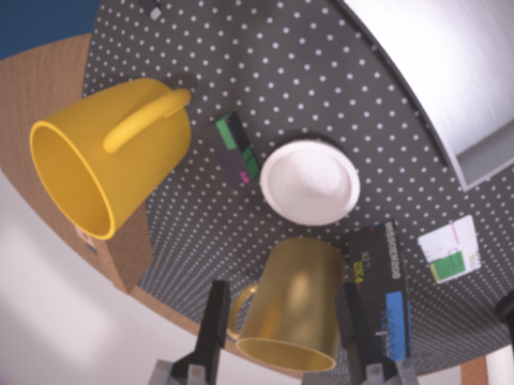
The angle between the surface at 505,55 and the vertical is 90 degrees.
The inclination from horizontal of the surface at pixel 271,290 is 89 degrees.
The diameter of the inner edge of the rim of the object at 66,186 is 9 cm.
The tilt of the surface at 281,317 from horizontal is 90 degrees.
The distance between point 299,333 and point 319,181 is 11 cm.
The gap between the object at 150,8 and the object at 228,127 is 9 cm.
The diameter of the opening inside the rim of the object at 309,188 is 6 cm.
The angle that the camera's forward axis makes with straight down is 41 degrees.
